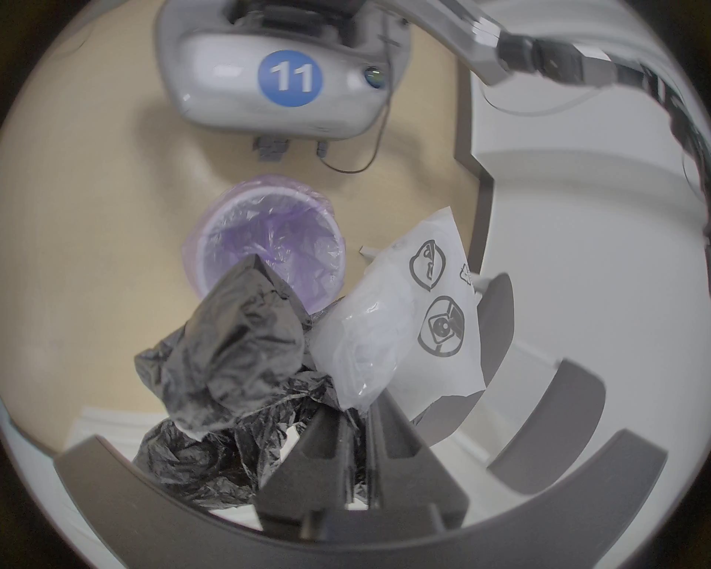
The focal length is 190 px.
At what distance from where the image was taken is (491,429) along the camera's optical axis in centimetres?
52.9

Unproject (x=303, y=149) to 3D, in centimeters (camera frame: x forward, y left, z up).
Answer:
(43.8, 13.8, 36.2)

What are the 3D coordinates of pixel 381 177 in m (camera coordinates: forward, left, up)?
(0.589, -0.087, 0.359)

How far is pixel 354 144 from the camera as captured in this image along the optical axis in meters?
0.51

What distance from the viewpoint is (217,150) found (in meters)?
0.33

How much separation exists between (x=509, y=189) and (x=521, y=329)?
0.70 m

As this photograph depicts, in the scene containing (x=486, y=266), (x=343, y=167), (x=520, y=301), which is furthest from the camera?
(x=486, y=266)

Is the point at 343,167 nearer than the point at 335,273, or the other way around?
the point at 335,273

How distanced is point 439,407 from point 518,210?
3.170 feet

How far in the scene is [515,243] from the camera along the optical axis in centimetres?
75.9

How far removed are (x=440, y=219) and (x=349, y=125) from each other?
1.008ft

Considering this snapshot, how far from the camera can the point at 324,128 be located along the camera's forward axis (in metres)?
0.26

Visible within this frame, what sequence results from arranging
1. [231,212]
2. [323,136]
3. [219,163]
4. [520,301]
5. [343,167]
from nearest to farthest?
[231,212] < [323,136] < [219,163] < [343,167] < [520,301]

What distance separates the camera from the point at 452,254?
0.267ft

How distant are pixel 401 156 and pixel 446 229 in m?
0.69

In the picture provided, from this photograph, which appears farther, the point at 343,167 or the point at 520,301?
the point at 520,301

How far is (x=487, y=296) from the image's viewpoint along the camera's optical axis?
0.26 metres

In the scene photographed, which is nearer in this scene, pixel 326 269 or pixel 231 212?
pixel 231 212

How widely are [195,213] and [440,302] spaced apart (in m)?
0.52

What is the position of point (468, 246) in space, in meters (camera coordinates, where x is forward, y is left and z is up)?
(1.001, -0.652, 0.223)

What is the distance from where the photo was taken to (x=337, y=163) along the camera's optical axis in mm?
499

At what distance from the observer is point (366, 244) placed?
2.084 feet

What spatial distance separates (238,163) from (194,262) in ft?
1.03
